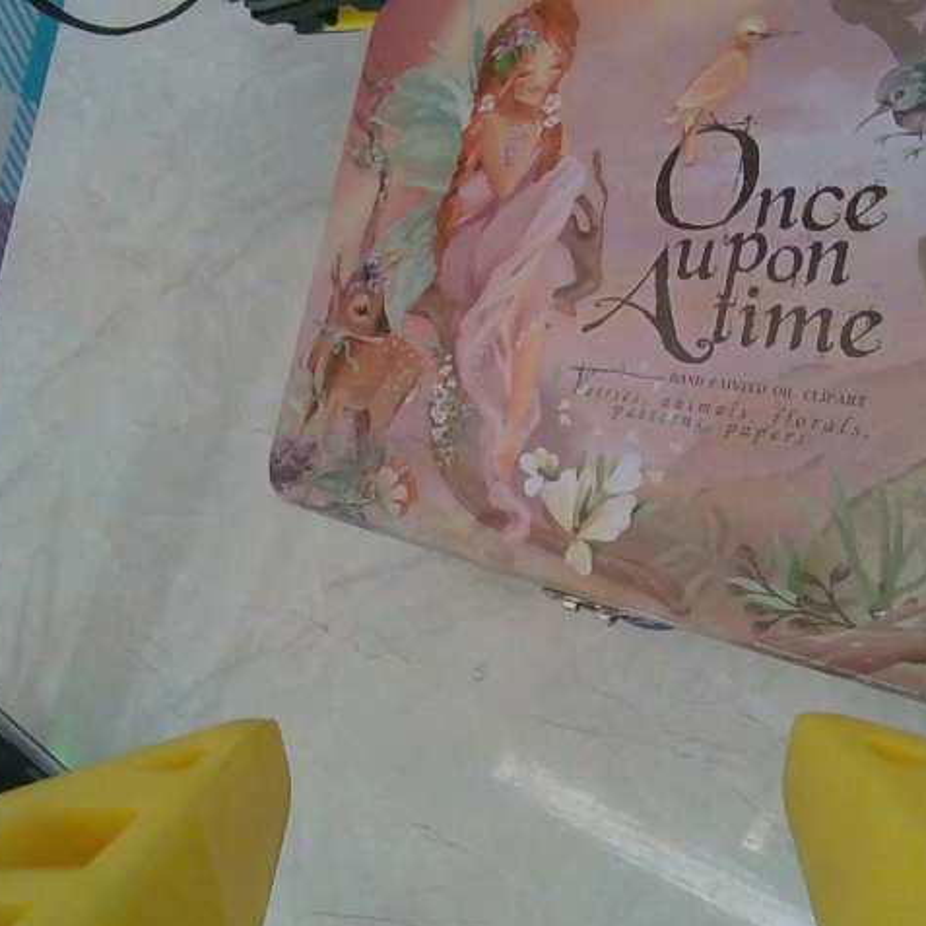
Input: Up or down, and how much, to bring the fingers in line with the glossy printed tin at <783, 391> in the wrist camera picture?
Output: 0.012 meters up
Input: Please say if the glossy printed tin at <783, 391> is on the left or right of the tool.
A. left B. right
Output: B
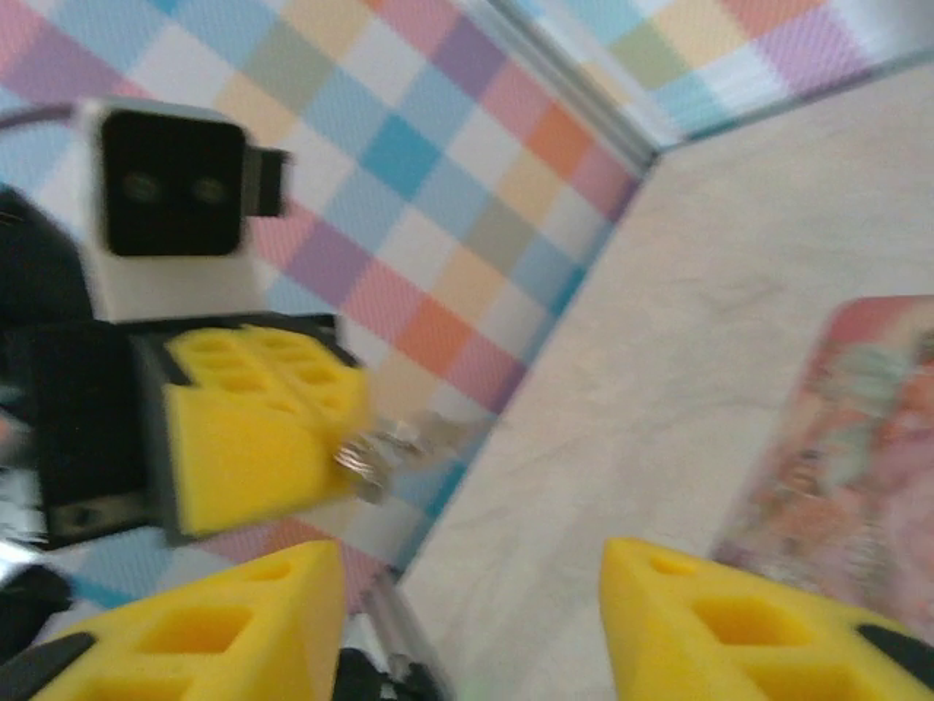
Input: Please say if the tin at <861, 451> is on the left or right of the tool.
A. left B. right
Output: B
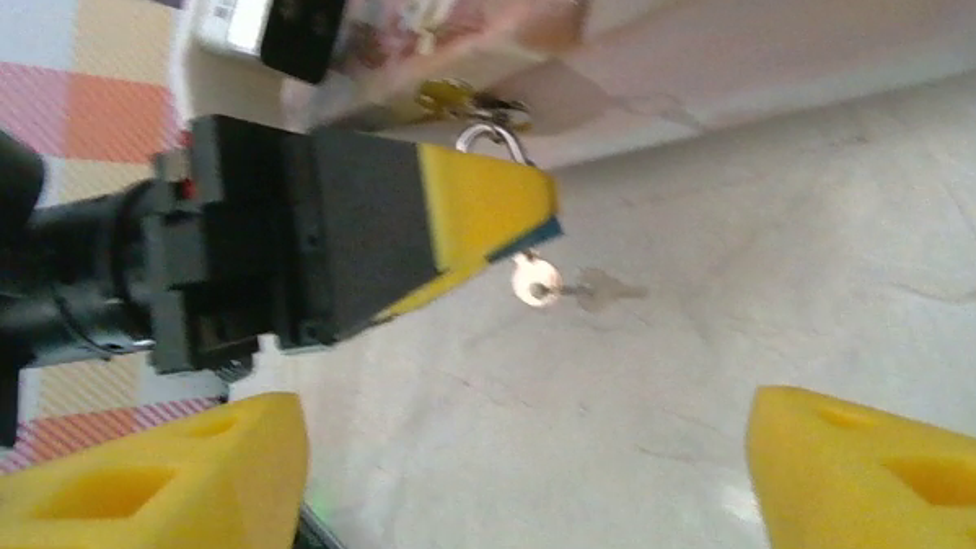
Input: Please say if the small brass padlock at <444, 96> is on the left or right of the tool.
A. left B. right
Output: A
